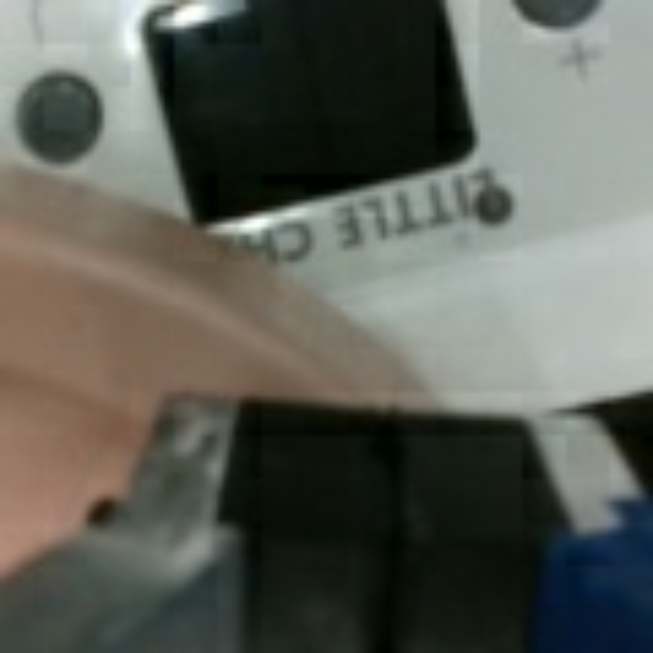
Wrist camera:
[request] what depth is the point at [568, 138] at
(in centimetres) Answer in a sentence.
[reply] The depth of the point at [568, 138] is 8.0 centimetres.
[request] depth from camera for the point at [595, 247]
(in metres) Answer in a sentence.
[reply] From the viewpoint of this photo, the point at [595, 247] is 0.081 metres away.
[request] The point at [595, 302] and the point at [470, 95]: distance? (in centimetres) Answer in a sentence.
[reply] The distance from the point at [595, 302] to the point at [470, 95] is 2.4 centimetres.
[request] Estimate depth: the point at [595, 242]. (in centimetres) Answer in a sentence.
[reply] The range from the camera to the point at [595, 242] is 8.1 centimetres.
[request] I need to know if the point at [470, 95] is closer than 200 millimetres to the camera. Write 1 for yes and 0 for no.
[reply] 1
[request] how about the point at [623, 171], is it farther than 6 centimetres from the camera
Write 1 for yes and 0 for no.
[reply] 1
